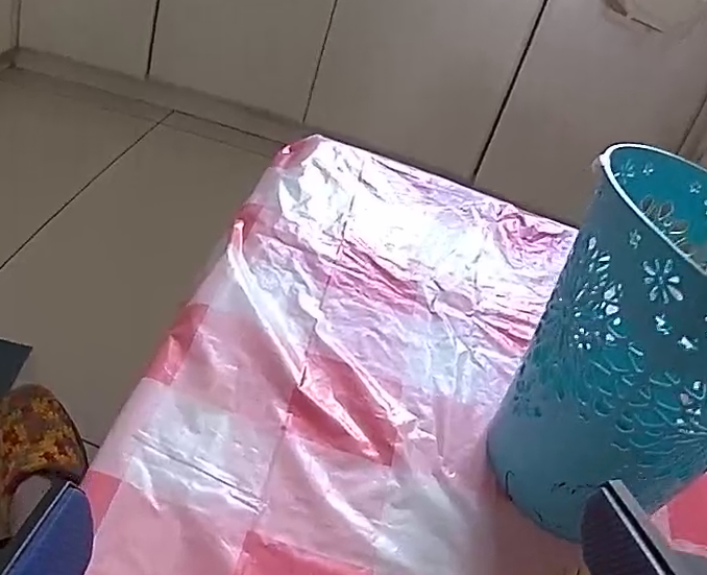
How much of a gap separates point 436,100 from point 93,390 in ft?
2.719

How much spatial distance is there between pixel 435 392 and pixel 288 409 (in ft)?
0.273

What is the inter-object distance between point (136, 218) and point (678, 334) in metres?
0.996

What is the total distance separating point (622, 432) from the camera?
0.773 feet

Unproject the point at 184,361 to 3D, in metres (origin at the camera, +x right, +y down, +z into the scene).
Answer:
(-0.081, 0.035, 0.299)

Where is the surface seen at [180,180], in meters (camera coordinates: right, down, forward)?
(-0.326, -0.206, 1.178)

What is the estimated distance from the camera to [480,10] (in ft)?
3.568

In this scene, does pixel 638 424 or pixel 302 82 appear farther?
pixel 302 82

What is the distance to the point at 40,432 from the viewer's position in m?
0.601

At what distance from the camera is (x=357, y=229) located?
16.84 inches

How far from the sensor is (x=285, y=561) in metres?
0.237

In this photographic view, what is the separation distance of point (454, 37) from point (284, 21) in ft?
1.082

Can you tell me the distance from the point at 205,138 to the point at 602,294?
120.0cm

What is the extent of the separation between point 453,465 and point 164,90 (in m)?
1.230

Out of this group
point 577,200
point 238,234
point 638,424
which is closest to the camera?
point 638,424

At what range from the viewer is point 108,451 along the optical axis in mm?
249

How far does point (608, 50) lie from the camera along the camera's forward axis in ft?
3.501

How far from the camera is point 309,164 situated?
47.2cm

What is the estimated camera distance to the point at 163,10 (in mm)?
1202

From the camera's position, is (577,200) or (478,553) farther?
(577,200)

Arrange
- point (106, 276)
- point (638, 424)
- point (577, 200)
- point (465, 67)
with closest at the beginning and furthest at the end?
point (638, 424) < point (106, 276) < point (465, 67) < point (577, 200)

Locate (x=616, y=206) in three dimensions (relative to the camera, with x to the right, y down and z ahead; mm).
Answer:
(96, -30, 219)
